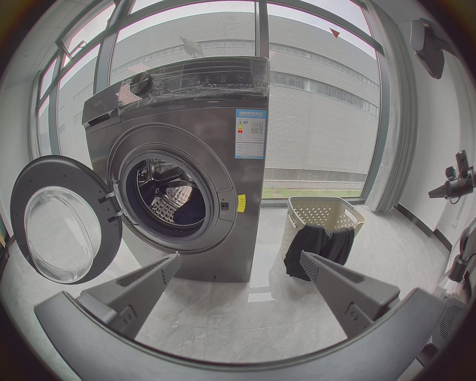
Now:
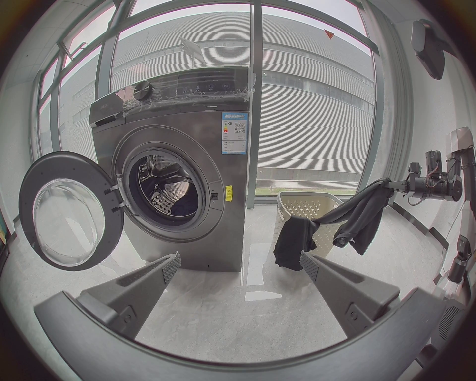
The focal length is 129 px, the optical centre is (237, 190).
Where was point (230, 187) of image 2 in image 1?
[243, 196]
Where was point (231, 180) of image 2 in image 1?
[244, 188]
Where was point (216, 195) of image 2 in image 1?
[226, 205]
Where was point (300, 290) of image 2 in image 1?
[310, 299]
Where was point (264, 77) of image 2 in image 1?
[270, 76]
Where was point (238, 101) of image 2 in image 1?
[255, 97]
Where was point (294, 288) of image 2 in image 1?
[304, 298]
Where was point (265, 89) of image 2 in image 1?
[271, 88]
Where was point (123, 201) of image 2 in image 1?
[120, 209]
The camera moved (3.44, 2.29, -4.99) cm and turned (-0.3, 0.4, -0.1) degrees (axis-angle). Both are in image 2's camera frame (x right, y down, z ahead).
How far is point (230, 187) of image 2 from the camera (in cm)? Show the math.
In image 1: (243, 196)
Lens distortion: small
With the camera's turn undone = (243, 196) rotated by (0.3, -0.4, 0.1) degrees = (242, 195)
Disparity in x = 242 - 230 = 12 px
Pixels from centre = 242 - 237 = 5 px
Depth = (focal length * move right - pixels from centre * move ahead) / disparity = (129 * 3.44 - 5 * (-4.99)) / 12 = (443.76 - (-24.95)) / 12 = 468.71 / 12 = 39.1 cm
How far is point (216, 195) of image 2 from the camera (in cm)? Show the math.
In image 1: (226, 205)
Lens distortion: small
With the camera's turn undone = (226, 205) rotated by (0.3, -0.4, 0.1) degrees = (225, 204)
Disparity in x = 225 - 216 = 9 px, too small to triangulate
Depth ~ 40.8 cm
